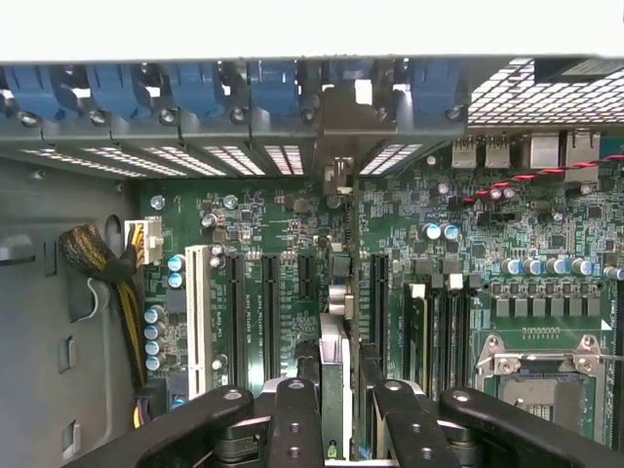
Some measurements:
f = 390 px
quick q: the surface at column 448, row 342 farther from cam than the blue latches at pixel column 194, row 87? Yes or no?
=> yes
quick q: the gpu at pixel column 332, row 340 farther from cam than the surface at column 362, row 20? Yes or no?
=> yes
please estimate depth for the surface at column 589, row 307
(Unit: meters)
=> around 0.211 m
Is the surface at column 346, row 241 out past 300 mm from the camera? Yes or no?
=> no
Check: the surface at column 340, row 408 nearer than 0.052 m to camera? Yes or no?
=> no
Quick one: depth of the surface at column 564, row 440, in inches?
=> around 3.2 in
